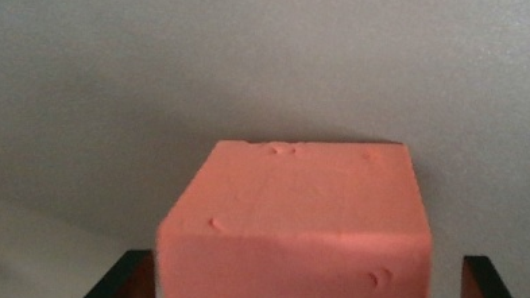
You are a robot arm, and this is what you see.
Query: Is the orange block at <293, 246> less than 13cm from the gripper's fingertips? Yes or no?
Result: yes
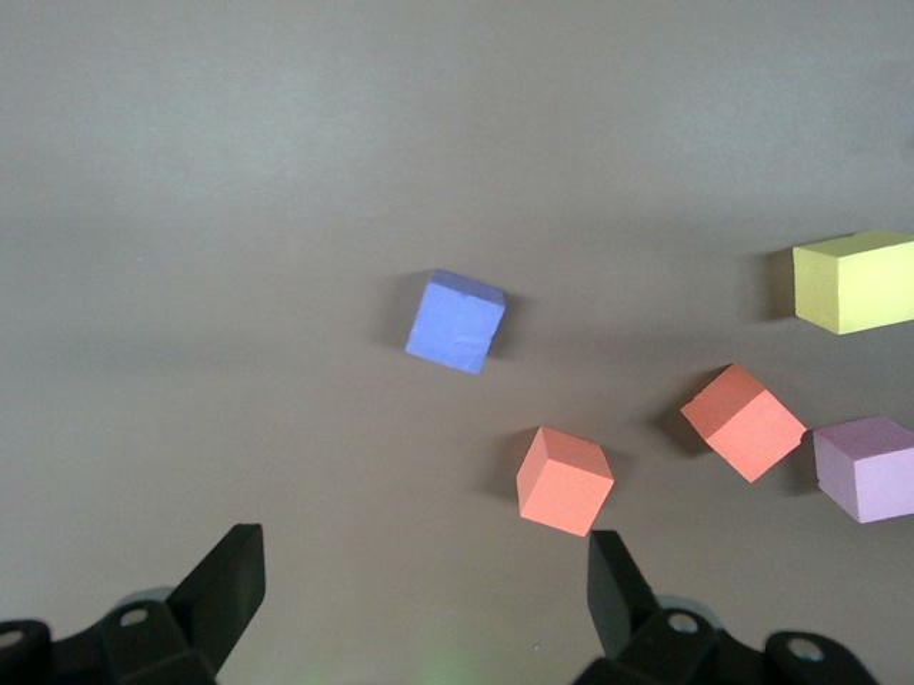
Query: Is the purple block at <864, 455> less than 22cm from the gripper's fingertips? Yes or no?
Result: no
